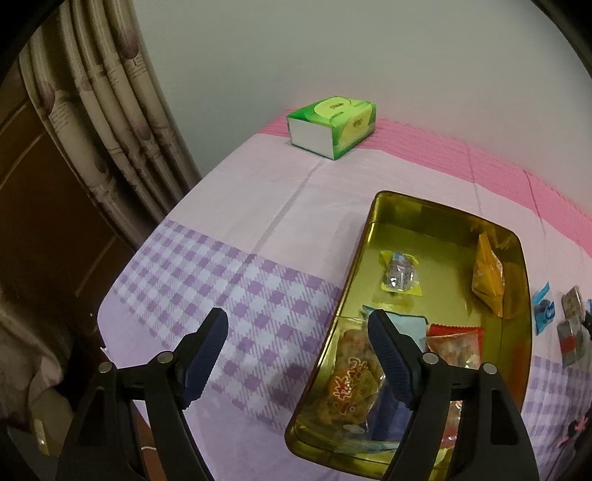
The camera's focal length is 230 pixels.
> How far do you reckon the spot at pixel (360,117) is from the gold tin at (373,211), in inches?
8.4 inches
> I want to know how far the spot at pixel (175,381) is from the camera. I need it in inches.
2.4 inches
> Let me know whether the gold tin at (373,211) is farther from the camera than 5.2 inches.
yep
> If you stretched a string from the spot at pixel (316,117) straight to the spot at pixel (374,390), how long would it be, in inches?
13.5 inches
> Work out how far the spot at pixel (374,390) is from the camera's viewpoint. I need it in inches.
5.0 inches
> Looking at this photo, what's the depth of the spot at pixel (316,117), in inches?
11.8 inches
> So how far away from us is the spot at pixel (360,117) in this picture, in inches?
12.4 inches
